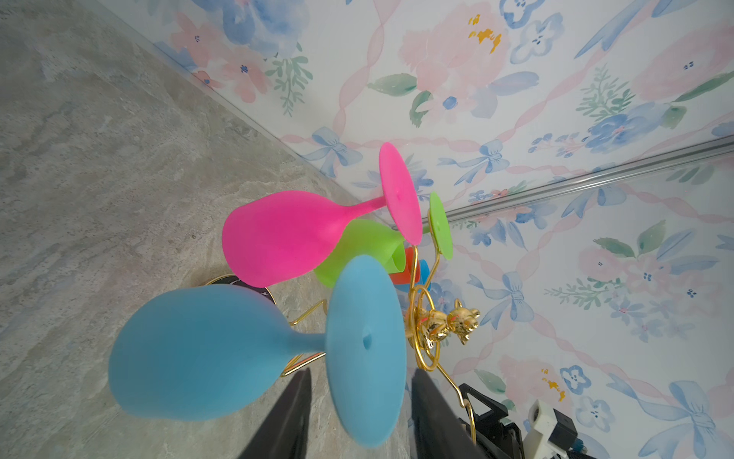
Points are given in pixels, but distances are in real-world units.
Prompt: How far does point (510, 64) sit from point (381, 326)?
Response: 513 mm.

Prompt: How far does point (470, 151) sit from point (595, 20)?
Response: 290 mm.

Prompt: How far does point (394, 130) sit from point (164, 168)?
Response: 428 mm.

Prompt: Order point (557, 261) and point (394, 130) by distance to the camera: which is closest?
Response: Point (394, 130).

